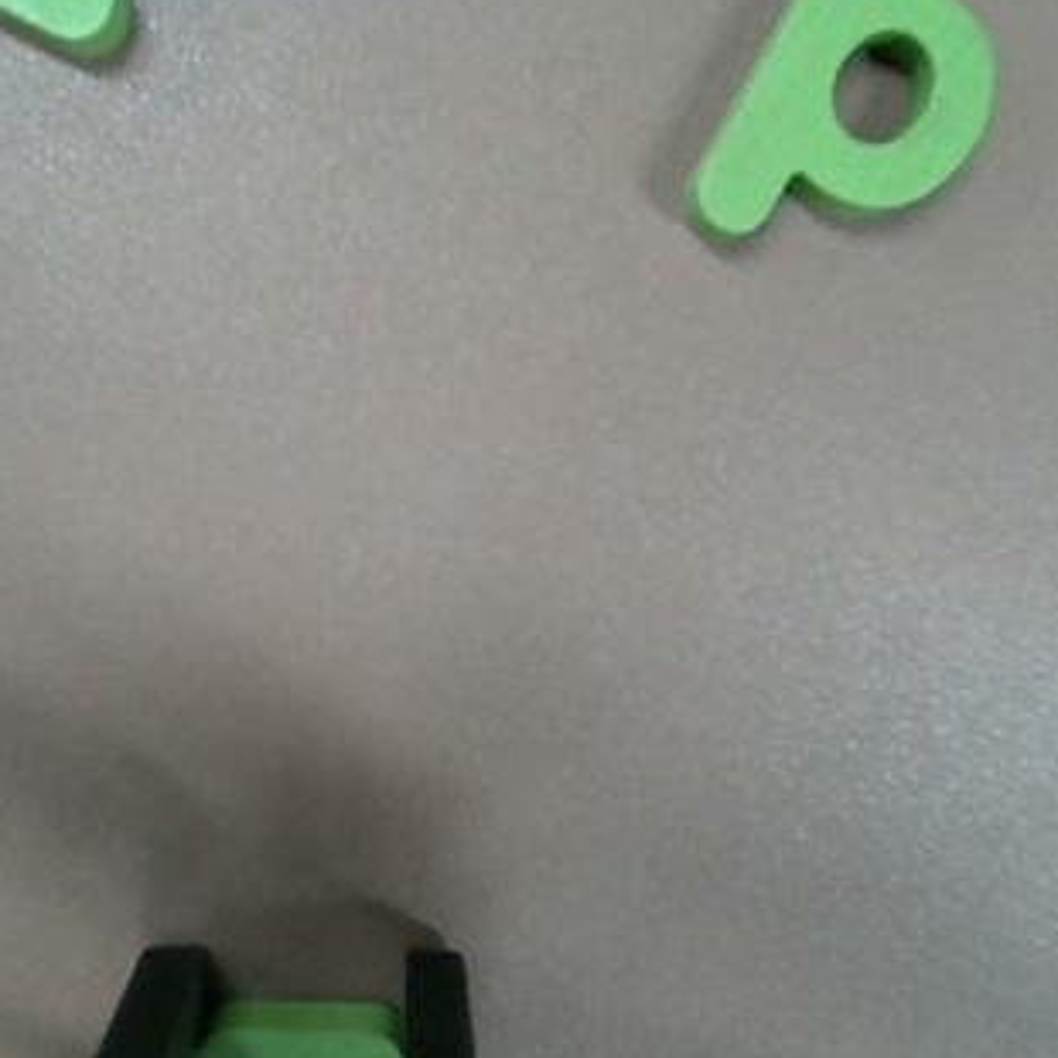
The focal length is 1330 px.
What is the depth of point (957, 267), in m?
0.15
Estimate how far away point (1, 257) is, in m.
0.15
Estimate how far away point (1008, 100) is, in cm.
14.8
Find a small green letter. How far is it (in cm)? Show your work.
Position in the image: (786, 134)
Opposite edges: (755, 72), (945, 180)
Size in pixels = sqrt((945 - 755)**2 + (180 - 72)**2) = 219 px
Real size ~ 2.4 cm
Depth = focal length * real size / size in pixels = 1330 * 2.4 / 219 = 14.6 cm
